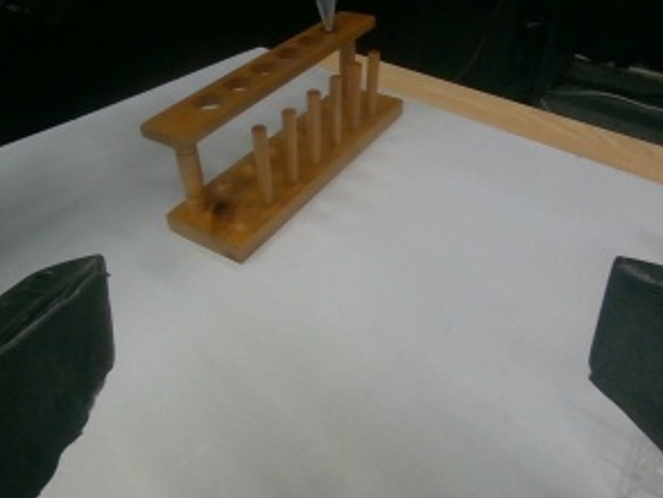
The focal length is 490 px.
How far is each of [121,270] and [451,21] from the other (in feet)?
4.646

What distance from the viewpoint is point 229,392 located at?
0.249m

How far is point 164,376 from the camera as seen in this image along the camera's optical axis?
0.840 feet

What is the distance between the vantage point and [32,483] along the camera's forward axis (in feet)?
0.207

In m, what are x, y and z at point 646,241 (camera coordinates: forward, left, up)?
(0.330, -0.203, 0.005)

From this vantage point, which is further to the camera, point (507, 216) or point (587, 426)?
point (507, 216)

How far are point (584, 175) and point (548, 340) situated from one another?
174 mm

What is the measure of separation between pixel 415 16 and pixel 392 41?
97 mm

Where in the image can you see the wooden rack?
(281, 134)

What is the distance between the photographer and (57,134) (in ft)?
1.503

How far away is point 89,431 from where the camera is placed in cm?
23.2

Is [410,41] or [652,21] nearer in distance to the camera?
[410,41]

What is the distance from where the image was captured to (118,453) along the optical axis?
0.224m

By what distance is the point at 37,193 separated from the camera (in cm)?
38.5

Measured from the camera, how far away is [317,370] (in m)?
0.260

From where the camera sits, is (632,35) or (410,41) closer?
(410,41)

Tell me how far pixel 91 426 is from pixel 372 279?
6.89 inches

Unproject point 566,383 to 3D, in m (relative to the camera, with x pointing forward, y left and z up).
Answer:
(0.253, -0.117, -0.067)
